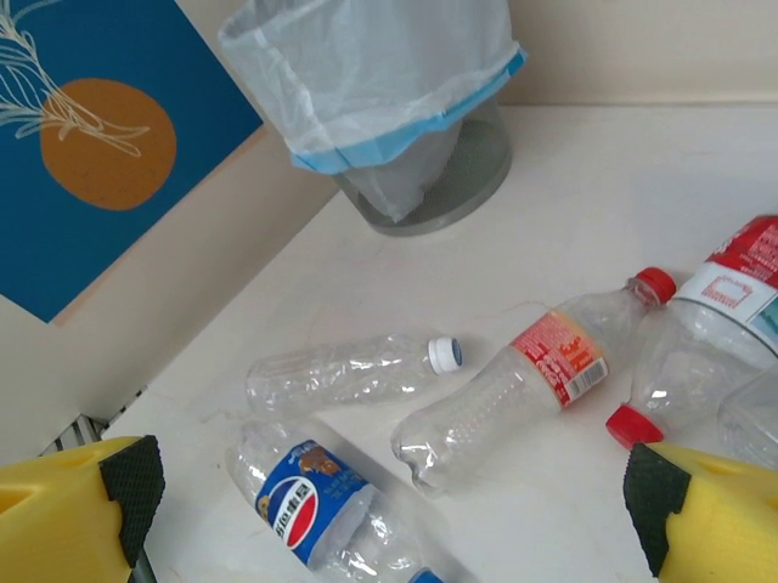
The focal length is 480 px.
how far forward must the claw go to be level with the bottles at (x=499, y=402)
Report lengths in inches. 8
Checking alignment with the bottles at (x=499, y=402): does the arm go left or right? right
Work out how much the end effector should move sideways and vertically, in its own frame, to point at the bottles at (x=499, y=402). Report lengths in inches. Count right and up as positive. (3, -6)
